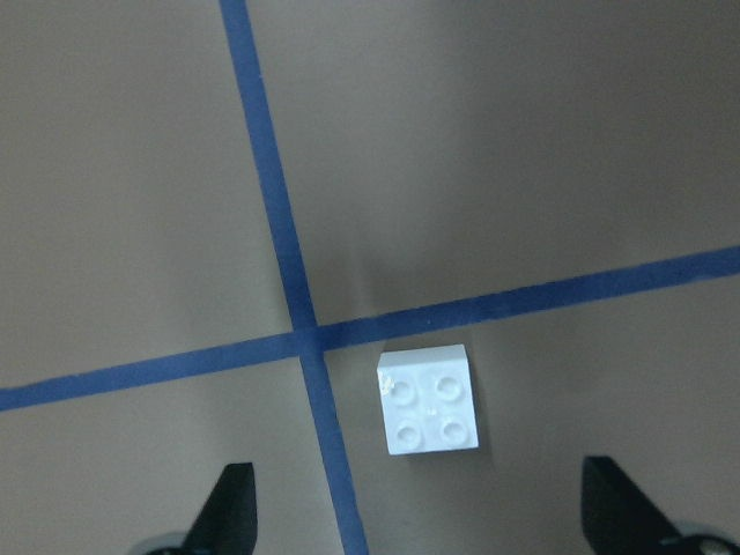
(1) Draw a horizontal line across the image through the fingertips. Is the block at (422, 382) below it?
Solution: No.
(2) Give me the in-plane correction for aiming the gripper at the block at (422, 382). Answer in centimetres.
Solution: You'd go 0.4 cm right and 2.1 cm up.
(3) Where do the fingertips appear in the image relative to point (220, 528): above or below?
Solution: In the image, the fingertips are above point (220, 528).
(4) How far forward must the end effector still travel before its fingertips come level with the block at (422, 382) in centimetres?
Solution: 2.1 cm more.
